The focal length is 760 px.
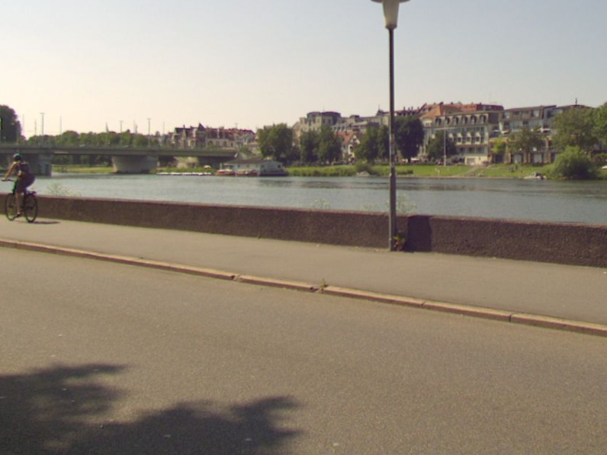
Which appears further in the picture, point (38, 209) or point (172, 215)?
point (38, 209)

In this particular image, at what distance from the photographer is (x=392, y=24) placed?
11.6 m

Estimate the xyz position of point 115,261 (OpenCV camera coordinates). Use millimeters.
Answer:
(-2926, 502, 12405)

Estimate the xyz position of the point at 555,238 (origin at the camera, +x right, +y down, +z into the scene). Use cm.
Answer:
(338, 16, 1003)

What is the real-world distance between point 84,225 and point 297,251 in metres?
8.26

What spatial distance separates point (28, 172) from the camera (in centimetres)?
1910

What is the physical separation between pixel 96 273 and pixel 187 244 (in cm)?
300

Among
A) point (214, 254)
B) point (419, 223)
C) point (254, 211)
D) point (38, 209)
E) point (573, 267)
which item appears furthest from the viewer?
point (38, 209)

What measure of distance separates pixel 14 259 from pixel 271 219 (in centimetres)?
436

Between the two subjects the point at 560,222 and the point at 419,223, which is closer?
the point at 560,222

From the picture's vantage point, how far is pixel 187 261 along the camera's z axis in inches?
455

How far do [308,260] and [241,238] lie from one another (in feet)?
11.3

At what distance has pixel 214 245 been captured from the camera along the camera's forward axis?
13.7 m

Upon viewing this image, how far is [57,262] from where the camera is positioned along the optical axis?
1263 centimetres

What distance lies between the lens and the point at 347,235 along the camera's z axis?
1277 centimetres

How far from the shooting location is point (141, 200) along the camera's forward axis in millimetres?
20040

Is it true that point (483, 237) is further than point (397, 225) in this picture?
No

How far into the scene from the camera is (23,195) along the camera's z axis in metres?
19.6

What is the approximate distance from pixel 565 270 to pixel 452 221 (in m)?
2.17

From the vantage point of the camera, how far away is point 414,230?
11770 millimetres

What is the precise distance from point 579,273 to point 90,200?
43.1ft

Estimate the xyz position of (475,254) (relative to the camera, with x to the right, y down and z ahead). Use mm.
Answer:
(2503, 370, 10968)

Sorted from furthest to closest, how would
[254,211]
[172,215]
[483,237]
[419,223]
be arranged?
[172,215] > [254,211] > [419,223] > [483,237]
